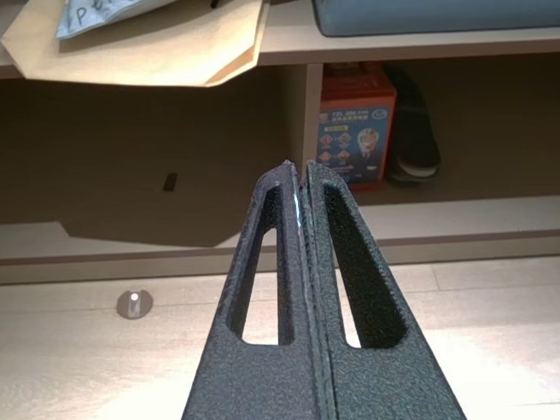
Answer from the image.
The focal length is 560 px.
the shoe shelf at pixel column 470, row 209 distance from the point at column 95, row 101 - 74.2 centimetres.
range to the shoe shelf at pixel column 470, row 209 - 93.1 centimetres.
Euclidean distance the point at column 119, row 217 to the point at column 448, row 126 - 62.0 centimetres.
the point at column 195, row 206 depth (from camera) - 93.4 centimetres.
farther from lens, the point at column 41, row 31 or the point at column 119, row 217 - The point at column 119, row 217.
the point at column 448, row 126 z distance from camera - 105.8 centimetres.
